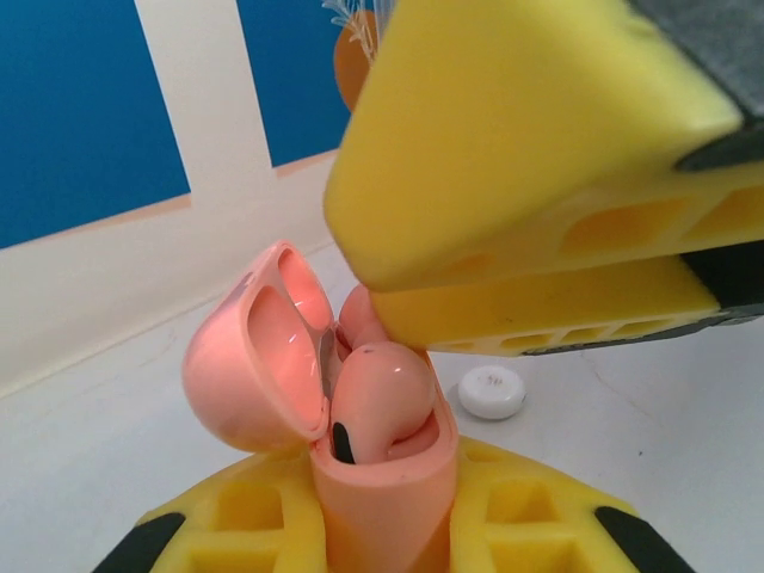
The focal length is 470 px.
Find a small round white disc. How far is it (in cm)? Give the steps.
Pixel: (492, 392)
Edge pixels: (457, 392), (525, 392)
Size in the image = 525 - 457 = 68 px
True size ≈ 4.9 cm
Depth = focal length * true size / size in the image = 470 * 4.9 / 68 = 33.9 cm
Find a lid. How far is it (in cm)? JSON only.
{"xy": [257, 358], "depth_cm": 5.6}
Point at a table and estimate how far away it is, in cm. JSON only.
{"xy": [621, 454], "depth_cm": 30.1}
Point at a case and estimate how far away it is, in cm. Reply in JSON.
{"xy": [388, 496], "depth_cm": 5.7}
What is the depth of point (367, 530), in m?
0.060
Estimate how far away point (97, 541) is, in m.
0.288
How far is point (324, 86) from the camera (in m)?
0.692
